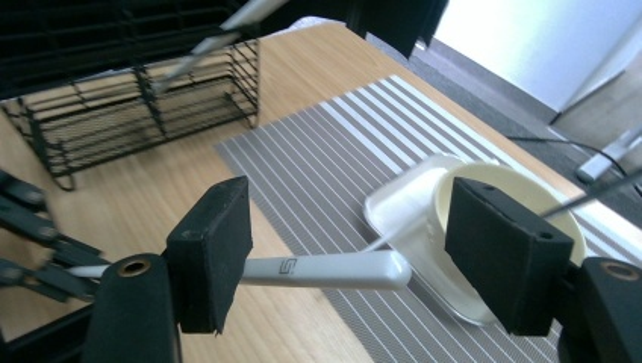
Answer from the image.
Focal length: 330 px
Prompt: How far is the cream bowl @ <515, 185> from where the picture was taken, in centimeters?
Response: 29.8 centimeters

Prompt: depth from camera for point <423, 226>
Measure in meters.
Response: 0.324 meters

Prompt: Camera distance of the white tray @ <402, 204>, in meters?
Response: 0.339 meters

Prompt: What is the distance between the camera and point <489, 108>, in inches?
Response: 62.5 inches

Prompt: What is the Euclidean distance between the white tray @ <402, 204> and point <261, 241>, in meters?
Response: 0.147 meters

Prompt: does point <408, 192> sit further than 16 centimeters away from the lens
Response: Yes

